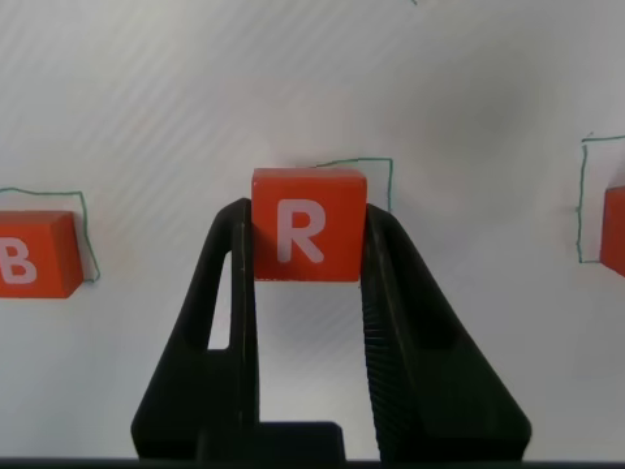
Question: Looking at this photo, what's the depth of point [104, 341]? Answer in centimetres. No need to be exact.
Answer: 17

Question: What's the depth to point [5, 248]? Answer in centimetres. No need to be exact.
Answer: 13

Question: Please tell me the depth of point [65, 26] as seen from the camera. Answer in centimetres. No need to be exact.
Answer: 13

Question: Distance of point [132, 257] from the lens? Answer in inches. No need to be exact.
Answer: 6

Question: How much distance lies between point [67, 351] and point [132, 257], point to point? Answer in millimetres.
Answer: 55

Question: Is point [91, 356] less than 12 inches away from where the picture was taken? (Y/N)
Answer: Y

